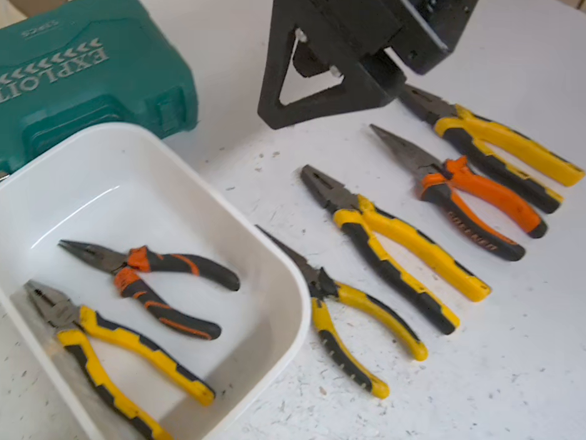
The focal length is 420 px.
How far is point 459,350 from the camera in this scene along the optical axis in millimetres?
340

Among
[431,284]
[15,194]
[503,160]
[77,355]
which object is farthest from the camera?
[503,160]

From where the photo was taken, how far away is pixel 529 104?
49.9 cm

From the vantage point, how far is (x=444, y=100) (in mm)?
468

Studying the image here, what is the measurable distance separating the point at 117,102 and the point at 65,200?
9.9 cm

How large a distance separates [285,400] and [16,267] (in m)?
0.244

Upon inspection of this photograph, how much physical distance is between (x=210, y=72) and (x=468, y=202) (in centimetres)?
29.3

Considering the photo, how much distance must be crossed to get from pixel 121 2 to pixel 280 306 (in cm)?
35.6

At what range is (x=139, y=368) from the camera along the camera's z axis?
29.3cm

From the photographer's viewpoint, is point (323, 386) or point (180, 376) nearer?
point (180, 376)

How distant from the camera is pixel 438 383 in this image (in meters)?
0.324

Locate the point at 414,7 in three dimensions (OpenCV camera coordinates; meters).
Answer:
(0.046, -0.079, 0.189)

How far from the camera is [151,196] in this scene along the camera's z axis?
0.373m

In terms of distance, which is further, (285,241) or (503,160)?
(503,160)

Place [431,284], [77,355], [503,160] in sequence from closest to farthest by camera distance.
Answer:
[77,355], [431,284], [503,160]

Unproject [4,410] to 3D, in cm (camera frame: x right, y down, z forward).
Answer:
(-21.1, 13.1, 26.3)

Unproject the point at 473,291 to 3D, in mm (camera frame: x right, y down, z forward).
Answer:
(135, 54, 356)

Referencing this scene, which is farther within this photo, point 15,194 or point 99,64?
point 99,64

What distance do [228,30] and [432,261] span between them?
1.144 feet

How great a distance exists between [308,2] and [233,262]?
0.641 feet

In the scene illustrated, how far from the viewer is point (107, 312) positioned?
0.314 meters

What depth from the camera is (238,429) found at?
0.285 meters

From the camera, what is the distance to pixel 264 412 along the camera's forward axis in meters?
0.293
